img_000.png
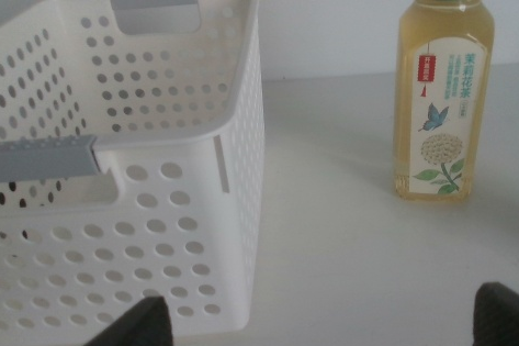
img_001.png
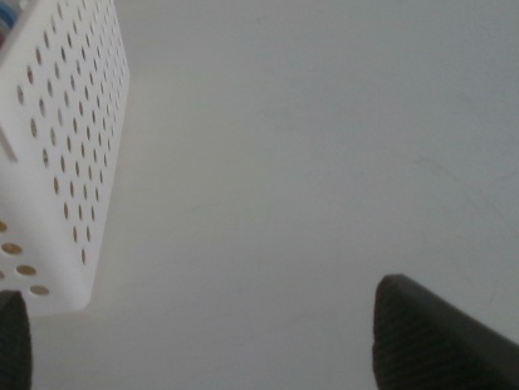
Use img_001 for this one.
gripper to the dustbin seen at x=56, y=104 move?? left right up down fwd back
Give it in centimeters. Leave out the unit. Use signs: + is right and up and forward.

-6.4, 0.7, 15.6

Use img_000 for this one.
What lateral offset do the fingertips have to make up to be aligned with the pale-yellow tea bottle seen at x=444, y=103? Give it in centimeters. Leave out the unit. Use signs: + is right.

8.4

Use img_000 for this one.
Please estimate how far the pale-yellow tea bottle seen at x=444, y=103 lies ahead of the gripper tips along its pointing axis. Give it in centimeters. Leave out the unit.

22.9

